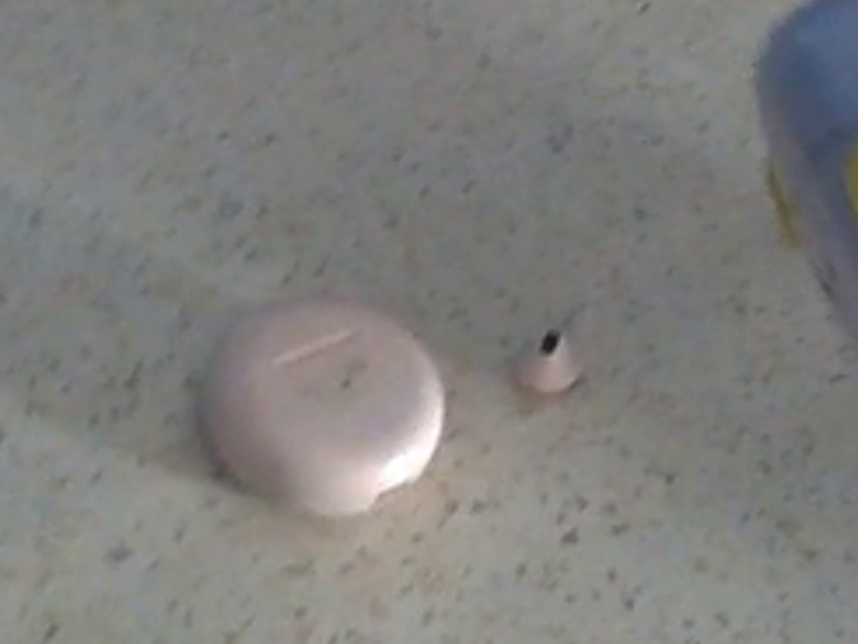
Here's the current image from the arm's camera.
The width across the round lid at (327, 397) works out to 4.8cm.
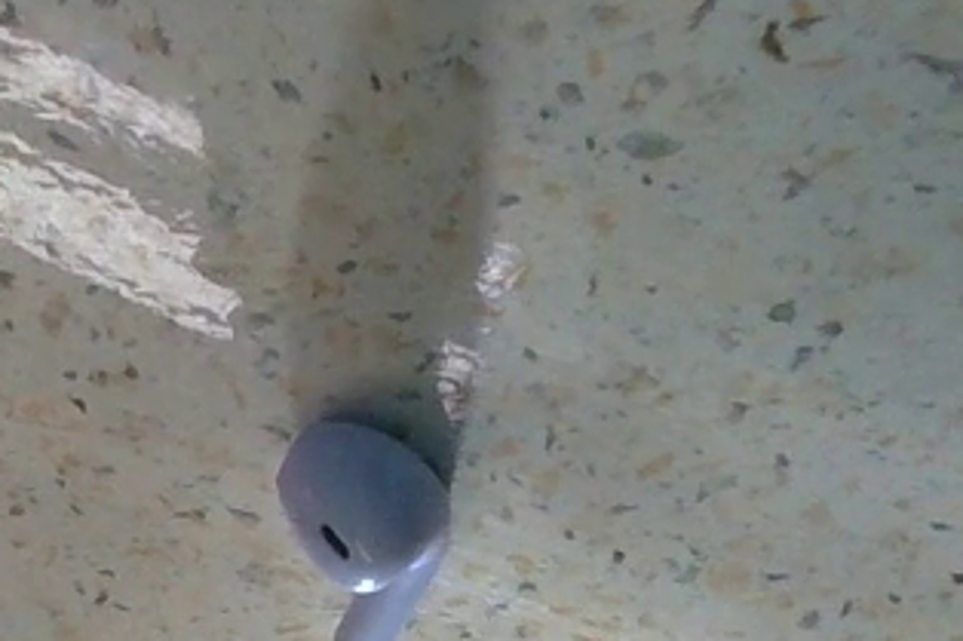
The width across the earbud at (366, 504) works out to 1.4cm.
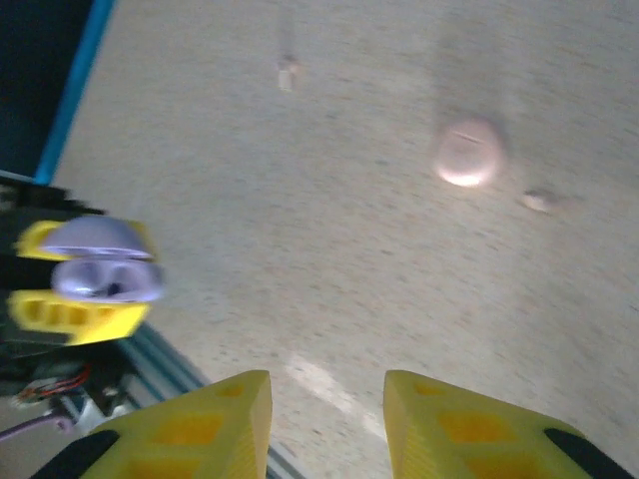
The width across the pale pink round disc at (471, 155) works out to 4.4cm.
